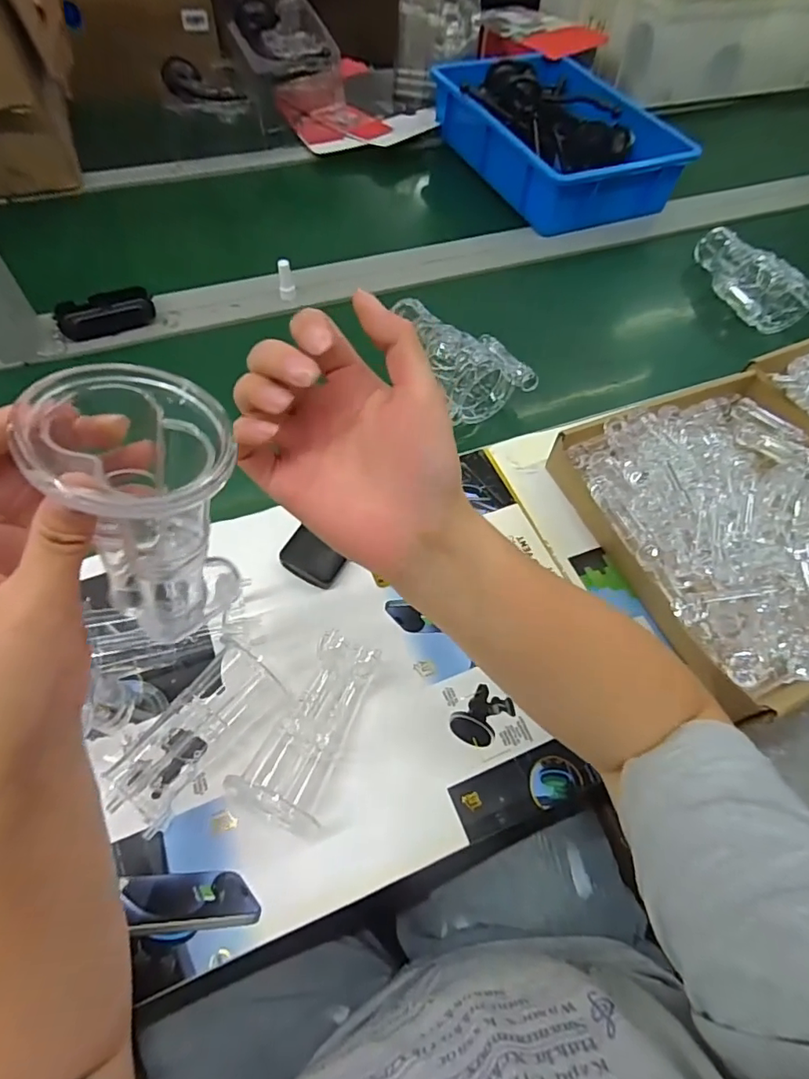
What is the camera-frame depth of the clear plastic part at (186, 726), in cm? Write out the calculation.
Edges: (259, 660), (111, 814)
True span across the line of sight ≈ 15.8 cm
Apparent span = √((259 - 111)² + (814 - 660)²) = 214 px
Focal length ≈ 530 px
Distance from the camera = focal length × true span / apparent span = 530 × 15.8 / 214 = 39.1 cm
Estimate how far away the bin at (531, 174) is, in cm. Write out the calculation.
Edges: (437, 67), (656, 213)
True span across the line of sight ≈ 44.7 cm
Apparent span = √((656 - 437)² + (213 - 67)²) = 263 px
Distance from the camera = focal length × true span / apparent span = 530 × 44.7 / 263 = 90.1 cm
